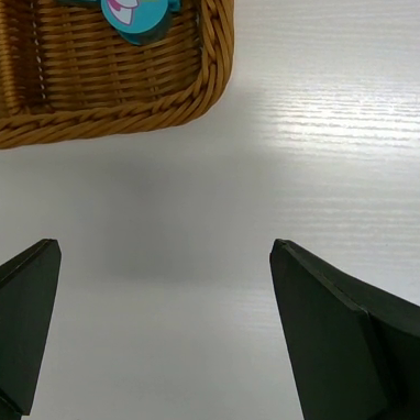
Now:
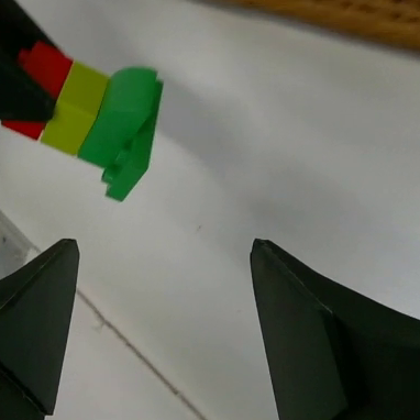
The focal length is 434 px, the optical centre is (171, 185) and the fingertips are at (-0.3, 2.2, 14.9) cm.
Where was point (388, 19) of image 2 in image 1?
[32, 128]
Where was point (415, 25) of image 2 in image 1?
[54, 126]
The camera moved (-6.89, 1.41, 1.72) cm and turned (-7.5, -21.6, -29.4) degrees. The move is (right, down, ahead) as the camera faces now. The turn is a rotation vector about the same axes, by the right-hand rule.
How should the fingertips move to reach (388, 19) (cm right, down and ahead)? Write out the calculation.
Same point in image 1: (32, 128)
Lens distortion: small
Corrected for the turn = (32, 128) rotated by (7.5, 21.6, 29.4) degrees = (252, 53)
Shift in x = 252 - 388 = -136 px
Pixels from centre = 252 - 171 = 81 px
Depth = (focal length × move right - pixels from centre × move ahead) / shift = (434 × (-6.89) - 81 × 1.72) / (-136) = (-2990.26 - 139.32) / (-136) = -3129.58 / (-136) = 23.0 cm
Right of the camera = (x - centre x) × depth / focal length = (388 - 171) × 23.0 / 434 = 11.5 cm
Down from the camera = (y - centre y) × depth / focal length = (19 - 185) × 23.0 / 434 = -8.8 cm
From the fingertips = (right, down, depth) - fingertips = (11.5, -8.8, 23.0) - (-0.3, 2.2, 14.9) = (11.8, -11.0, 8.1) cm
Between the fingers? no
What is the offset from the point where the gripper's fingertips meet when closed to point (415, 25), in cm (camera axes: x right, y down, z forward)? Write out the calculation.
Same point in image 1: (54, 126)
Lens distortion: small
Corrected for the turn = (54, 126) rotated by (7.5, 21.6, 29.4) degrees = (272, 60)
Shift in x = 272 - 415 = -143 px
Pixels from centre = 272 - 171 = 101 px
Depth = (focal length × move right - pixels from centre × move ahead) / shift = (434 × (-6.89) - 101 × 1.72) / (-143) = (-2990.26 - 173.72) / (-143) = -3163.98 / (-143) = 22.1 cm
Right of the camera ≈ 12.6 cm
Down from the camera ≈ -8.2 cm
From the fingertips = (right, down, depth) - fingertips = (12.6, -8.2, 22.1) - (-0.3, 2.2, 14.9) = (12.9, -10.4, 7.2) cm
Between the fingers? no
